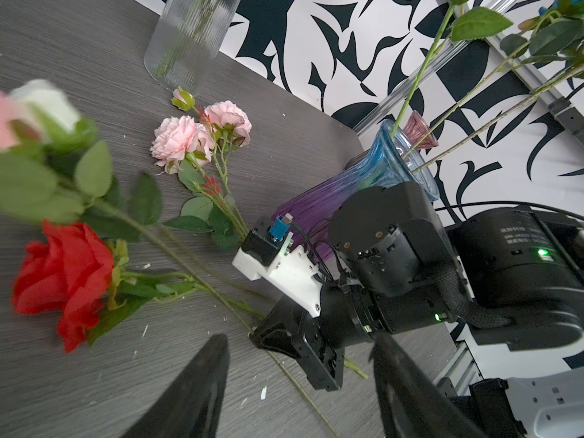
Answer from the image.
Q1. Sorting items by how far they are from the camera, closest first, does the peach rose at (222, 113) come after the green leaf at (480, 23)?
A1. yes

Q2. Would you need to subtract from the green leaf's x-coordinate to reach the centre's x?
A2. yes

Q3. Which side of the green leaf, left or right from the camera's view, is farther from the peach rose at (222, 113) for a hand to reach in?
A3. right

Q4. Which of the green leaf or the peach rose at (222, 113) would a wiper moving downward from the image's top border reach sooner?
A4. the green leaf

Q5. If you set aside whichever of the green leaf and the peach rose at (222, 113) is farther from the camera, is the peach rose at (222, 113) what remains?
A5. no

